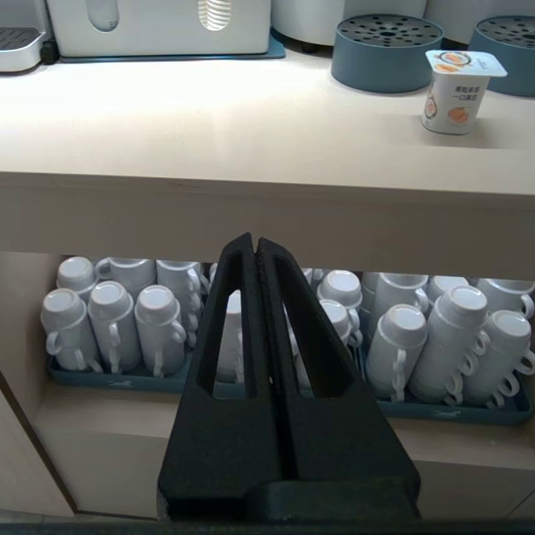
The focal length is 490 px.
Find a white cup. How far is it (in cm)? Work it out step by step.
Location: (111, 302)
Opposite edges: (94, 330), (135, 324)
Span in pixels = √((135 - 94)² + (330 - 324)²) = 41 px
Actual span ≈ 6.6 cm
Distance = focal length · actual span / span in pixels = 490 · 6.6 / 41 = 78.9 cm
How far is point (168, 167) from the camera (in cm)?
43.2
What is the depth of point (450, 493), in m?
0.802
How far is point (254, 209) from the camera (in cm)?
43.3
